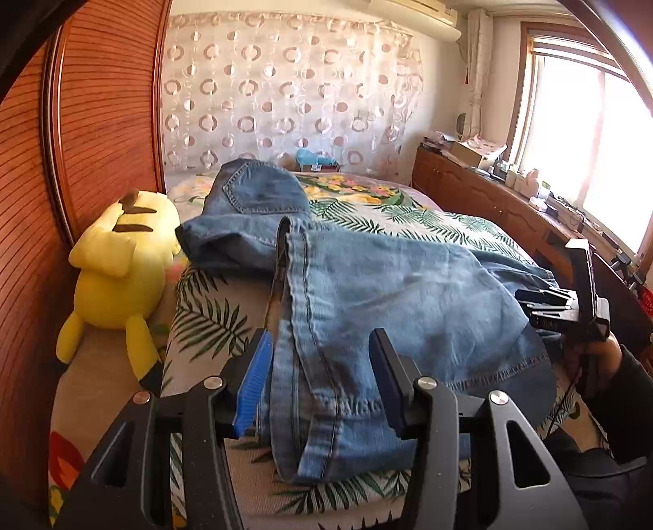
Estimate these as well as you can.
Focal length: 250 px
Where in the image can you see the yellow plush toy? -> x=118, y=265
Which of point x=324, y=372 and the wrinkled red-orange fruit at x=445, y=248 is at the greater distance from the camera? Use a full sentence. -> I can't see the wrinkled red-orange fruit here.
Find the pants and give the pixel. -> x=367, y=285
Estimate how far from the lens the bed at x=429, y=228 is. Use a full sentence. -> From the lens, the bed at x=429, y=228 is about 17.9 inches away.
